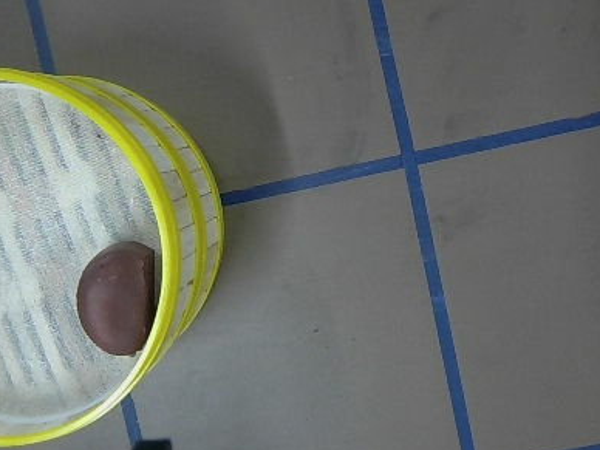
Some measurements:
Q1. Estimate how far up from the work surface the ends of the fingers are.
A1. About 0.357 m

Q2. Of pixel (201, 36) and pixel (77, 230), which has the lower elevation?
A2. Pixel (201, 36)

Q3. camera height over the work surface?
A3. About 0.511 m

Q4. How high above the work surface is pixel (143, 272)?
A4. About 0.098 m

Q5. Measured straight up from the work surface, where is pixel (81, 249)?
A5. About 0.085 m

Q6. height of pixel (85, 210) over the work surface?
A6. About 0.085 m

